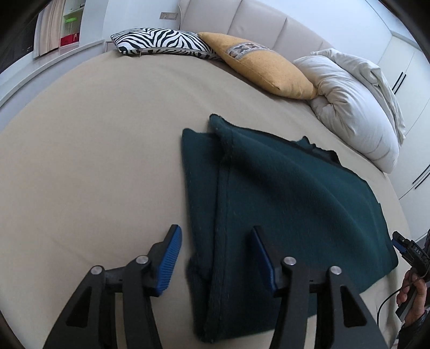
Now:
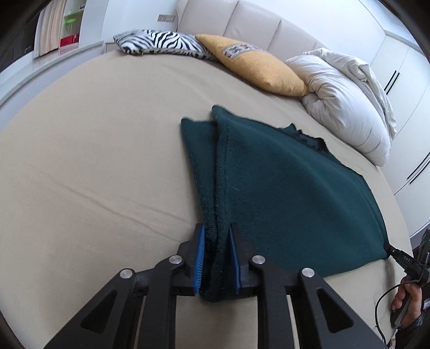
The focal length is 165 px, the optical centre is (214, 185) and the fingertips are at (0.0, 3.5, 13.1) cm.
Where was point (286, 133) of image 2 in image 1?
[298, 146]
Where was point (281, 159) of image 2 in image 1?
[295, 179]
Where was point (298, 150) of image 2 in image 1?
[311, 169]
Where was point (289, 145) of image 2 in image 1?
[302, 162]
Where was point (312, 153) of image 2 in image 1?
[324, 171]
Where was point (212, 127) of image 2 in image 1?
[214, 139]
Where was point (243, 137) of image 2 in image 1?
[252, 153]
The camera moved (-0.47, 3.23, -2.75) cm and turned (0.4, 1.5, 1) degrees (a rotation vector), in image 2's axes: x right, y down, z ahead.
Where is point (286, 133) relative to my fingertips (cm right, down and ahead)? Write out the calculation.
Same point in image 1: (298, 146)
Lens distortion: too large to triangulate
Estimated depth ~ 27.2 cm
Right of the camera ~ 13.3 cm
Down from the camera ~ -9.6 cm
Offset = (right, down, depth) - fingertips = (13.3, -9.6, 27.2) - (0.0, 3.5, 13.1) = (13.3, -13.1, 14.1) cm
Would the fingertips close on that exact spot? no
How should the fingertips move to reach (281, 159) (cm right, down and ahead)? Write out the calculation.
Same point in image 1: (295, 179)
Lens distortion: too large to triangulate
Estimated depth ~ 18.4 cm
Right of the camera ~ 8.0 cm
Down from the camera ~ -3.2 cm
Offset = (right, down, depth) - fingertips = (8.0, -3.2, 18.4) - (0.0, 3.5, 13.1) = (8.0, -6.7, 5.3) cm
Would the fingertips close on that exact spot? no
